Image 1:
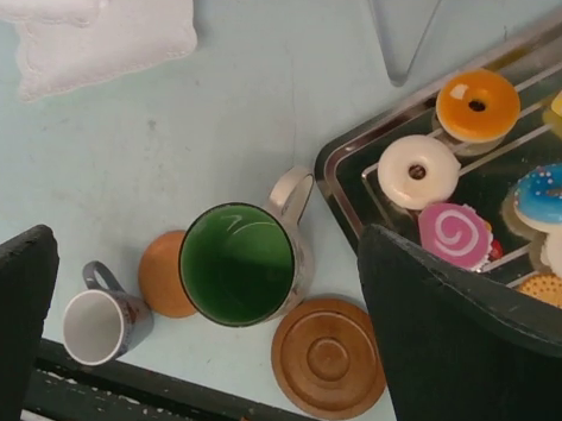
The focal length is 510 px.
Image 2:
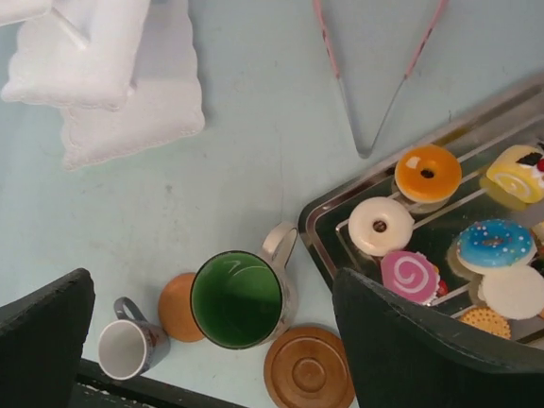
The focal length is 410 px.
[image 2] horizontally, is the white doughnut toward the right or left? right
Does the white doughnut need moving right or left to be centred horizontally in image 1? left
